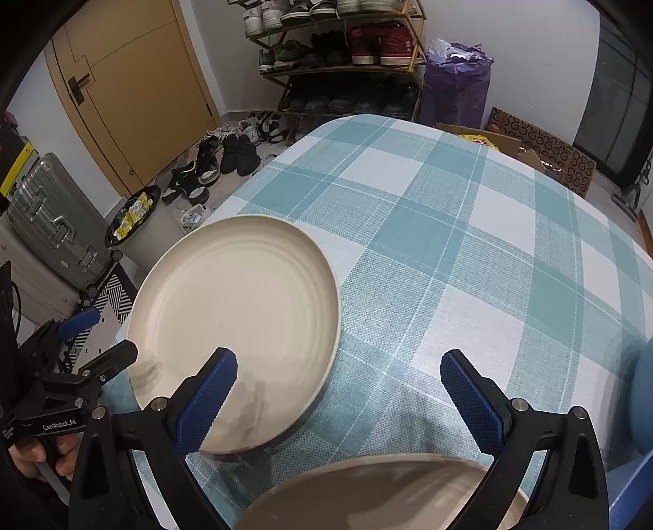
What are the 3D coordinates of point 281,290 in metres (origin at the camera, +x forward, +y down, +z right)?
(0.194, 0.006, -0.045)

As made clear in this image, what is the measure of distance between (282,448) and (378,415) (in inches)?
2.70

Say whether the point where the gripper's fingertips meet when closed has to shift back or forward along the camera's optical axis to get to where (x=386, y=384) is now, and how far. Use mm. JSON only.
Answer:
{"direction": "forward", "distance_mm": 26}

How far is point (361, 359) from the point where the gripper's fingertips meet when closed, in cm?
4.3

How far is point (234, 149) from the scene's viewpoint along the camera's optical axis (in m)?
1.051

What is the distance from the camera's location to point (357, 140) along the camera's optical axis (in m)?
0.307

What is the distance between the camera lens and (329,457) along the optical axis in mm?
134

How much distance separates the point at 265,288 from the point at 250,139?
49.55 inches

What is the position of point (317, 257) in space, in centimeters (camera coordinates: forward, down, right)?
(18.4, -1.8, -1.5)

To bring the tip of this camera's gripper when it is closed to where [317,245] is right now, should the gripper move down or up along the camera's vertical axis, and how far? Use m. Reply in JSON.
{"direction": "up", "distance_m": 0.063}

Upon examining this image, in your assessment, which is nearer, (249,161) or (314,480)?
(314,480)

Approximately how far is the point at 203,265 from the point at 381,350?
0.580ft

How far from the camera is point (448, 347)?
0.162m

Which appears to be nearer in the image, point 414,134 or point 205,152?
point 414,134

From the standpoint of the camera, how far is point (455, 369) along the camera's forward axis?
0.307 feet

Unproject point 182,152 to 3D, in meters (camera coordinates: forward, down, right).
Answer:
(1.365, -0.934, -1.119)

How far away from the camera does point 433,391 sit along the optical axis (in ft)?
0.487

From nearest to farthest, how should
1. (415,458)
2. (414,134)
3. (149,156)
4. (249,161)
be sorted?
(415,458) < (414,134) < (249,161) < (149,156)

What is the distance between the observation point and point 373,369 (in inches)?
6.37

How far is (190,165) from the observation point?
104.9cm

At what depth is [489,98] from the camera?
0.619 m

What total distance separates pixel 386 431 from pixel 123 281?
1.232m

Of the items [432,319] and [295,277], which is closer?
[432,319]

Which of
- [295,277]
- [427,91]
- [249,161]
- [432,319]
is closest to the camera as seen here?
[432,319]

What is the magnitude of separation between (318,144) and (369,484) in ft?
1.225

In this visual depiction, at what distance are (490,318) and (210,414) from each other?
0.191 m

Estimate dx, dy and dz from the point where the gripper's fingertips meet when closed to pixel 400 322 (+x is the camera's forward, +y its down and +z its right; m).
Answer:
(0.047, -0.007, 0.044)
